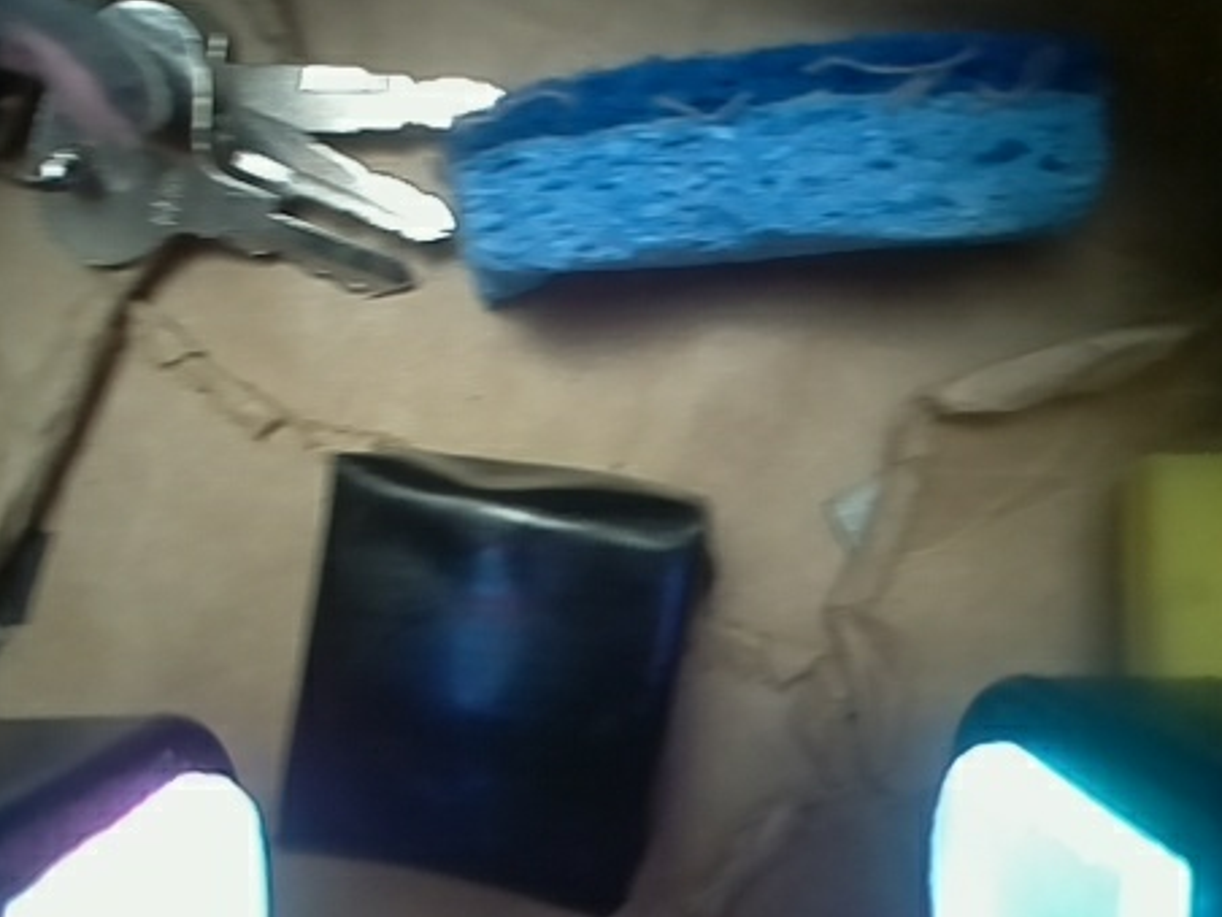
Q: For the brown paper located at (812, 474) and the blue sponge located at (785, 163), which is farther from the camera?
A: The brown paper
Q: Not the length, the width: how wide is the blue sponge located at (785, 163)?
A: 2.1 cm
Q: How long is the blue sponge located at (785, 163), as best you can tell?
A: 6.7 cm
